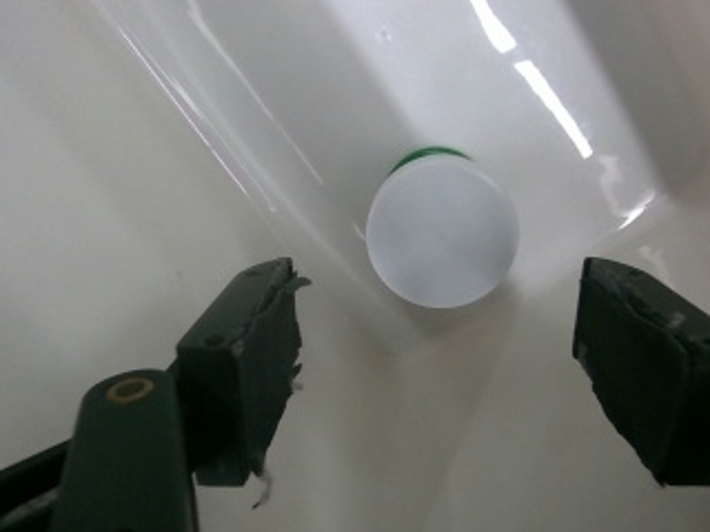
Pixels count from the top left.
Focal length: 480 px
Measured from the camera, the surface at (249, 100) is eighteen centimetres away.
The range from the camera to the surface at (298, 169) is eighteen centimetres.
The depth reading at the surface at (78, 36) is sixteen centimetres.
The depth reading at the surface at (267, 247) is nineteen centimetres.
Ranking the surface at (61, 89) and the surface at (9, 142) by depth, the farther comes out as the surface at (61, 89).
